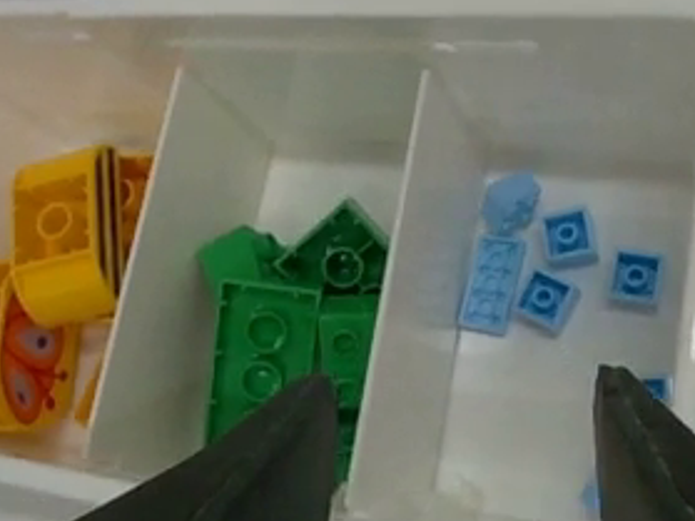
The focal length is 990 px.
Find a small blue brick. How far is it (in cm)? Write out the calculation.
Pixel: (501, 258)
Edges: (481, 330), (503, 237)
Apparent span = √((503 - 481)² + (330 - 237)²) = 96 px
Actual span ≈ 3.2 cm
Depth = focal length × actual span / apparent span = 990 × 3.2 / 96 = 33.0 cm
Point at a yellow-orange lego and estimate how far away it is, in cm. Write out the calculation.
Pixel: (63, 198)
Edges: (67, 155), (67, 322)
Apparent span = 322 - 155 = 167 px
Actual span ≈ 5.8 cm
Depth = focal length × actual span / apparent span = 990 × 5.8 / 167 = 34.4 cm
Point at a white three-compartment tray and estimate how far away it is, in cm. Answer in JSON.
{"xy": [280, 108], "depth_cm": 33.3}
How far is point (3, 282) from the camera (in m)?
0.339
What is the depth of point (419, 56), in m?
0.280
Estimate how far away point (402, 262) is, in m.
0.276
